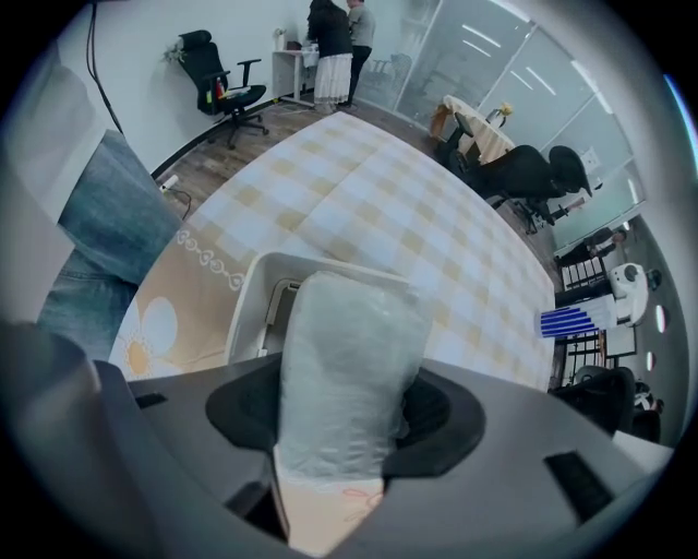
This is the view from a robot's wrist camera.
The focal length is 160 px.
[request] Which one is more distant from the lens: the surface at <247, 174> or the white holder at pixel <250, 301>?
[reply] surface at <247, 174>
[request] Is the surface at <433, 242> in excess of 10 cm from the lens? (Y/N)
[reply] Y
[request] Estimate the true distance between the white holder at pixel <250, 301> and the surface at <433, 242>. (Unit: centimetres) Just the number.
[reply] 23.9
[request] Now determine: the surface at <317, 244> or the surface at <261, 258>, which is farther from the camera?
[reply] surface at <317, 244>
[request] At what distance from the camera does the surface at <383, 158> appear? (Unit: centimetres) Just the number.
[reply] 26.3
[request] How far away does the surface at <225, 175> sit from the point where this was shot? (Unit: centimetres) Just the number.
[reply] 108.9
[request] what is distance of the surface at <372, 230> to the camera
(Unit: centimetres) Just the number.
[reply] 20.8
